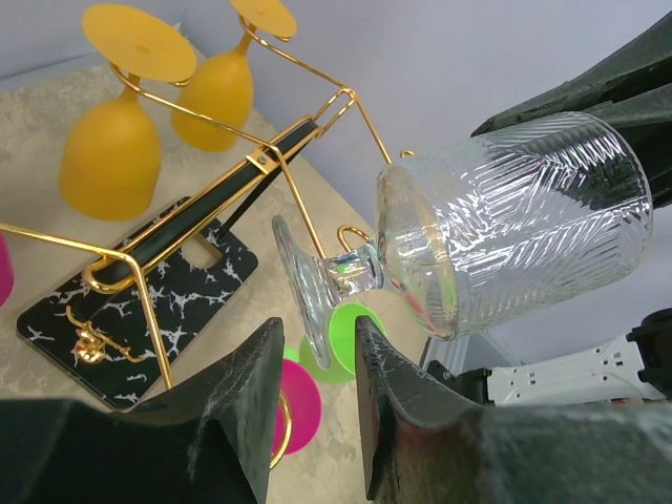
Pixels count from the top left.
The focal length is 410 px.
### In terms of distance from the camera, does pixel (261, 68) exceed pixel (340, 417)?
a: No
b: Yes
b

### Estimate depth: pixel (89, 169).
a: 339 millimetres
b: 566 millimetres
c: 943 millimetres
a

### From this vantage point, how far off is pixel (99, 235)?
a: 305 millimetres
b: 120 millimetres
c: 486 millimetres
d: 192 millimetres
c

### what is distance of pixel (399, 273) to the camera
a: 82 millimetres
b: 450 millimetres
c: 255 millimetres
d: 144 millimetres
d

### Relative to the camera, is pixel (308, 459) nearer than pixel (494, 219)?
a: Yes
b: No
b

